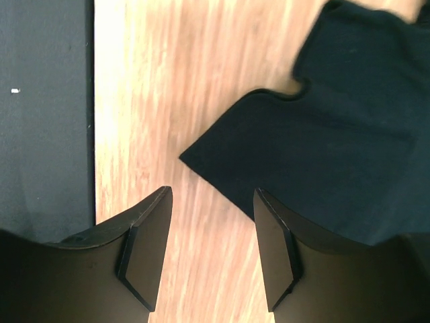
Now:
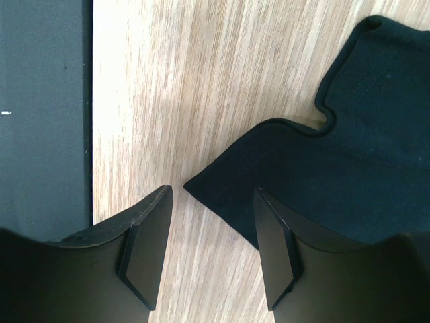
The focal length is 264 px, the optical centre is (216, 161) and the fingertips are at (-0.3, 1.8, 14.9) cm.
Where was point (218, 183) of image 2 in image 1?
[211, 152]
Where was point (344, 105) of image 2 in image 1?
[317, 76]
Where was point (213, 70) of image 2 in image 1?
[201, 48]
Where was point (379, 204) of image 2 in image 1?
[353, 168]
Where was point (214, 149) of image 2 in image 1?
[206, 120]
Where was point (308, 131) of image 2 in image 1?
[287, 98]
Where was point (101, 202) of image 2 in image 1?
[103, 175]
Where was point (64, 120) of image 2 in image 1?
[69, 97]
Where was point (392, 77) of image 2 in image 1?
[355, 51]
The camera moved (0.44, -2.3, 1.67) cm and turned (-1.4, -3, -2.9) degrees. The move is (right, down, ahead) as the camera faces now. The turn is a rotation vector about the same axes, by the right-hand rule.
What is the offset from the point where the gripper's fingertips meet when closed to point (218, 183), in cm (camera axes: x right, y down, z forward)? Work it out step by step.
Same point in image 1: (211, 152)
Lens distortion: small
Corrected for the turn = (211, 152) rotated by (1.4, 3, 2.9) degrees = (225, 146)
Shift in y = 146 - 183 = -37 px
Pixels from centre = 146 - 161 = -15 px
Depth = (focal length * move down - pixels from centre * move ahead) / shift = (264 * (-2.3) - (-15) * 1.67) / (-37) = (-607.2 - (-25.05)) / (-37) = -582.15 / (-37) = 15.7 cm
Right of the camera = (x - centre x) * depth / focal length = (218 - 216) * 15.7 / 264 = 0.1 cm
Down from the camera = (y - centre y) * depth / focal length = (183 - 161) * 15.7 / 264 = 1.3 cm
From the fingertips = (right, down, depth) - fingertips = (0.1, 1.3, 15.7) - (-0.3, 1.8, 14.9) = (0.4, -0.5, 0.8) cm
Between the fingers? maybe
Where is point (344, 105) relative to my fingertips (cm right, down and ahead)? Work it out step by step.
Same point in image 1: (317, 76)
Lens distortion: small
Corrected for the turn = (317, 76) rotated by (1.4, 3, 2.9) degrees = (339, 73)
Shift in y = 73 - 105 = -32 px
Pixels from centre = 73 - 161 = -88 px
Depth = (focal length * move down - pixels from centre * move ahead) / shift = (264 * (-2.3) - (-88) * 1.67) / (-32) = (-607.2 - (-146.96)) / (-32) = -460.24 / (-32) = 14.4 cm
Right of the camera = (x - centre x) * depth / focal length = (344 - 216) * 14.4 / 264 = 7.0 cm
Down from the camera = (y - centre y) * depth / focal length = (105 - 161) * 14.4 / 264 = -3.1 cm
From the fingertips = (right, down, depth) - fingertips = (7.0, -3.1, 14.4) - (-0.3, 1.8, 14.9) = (7.3, -4.9, -0.5) cm
Between the fingers? no
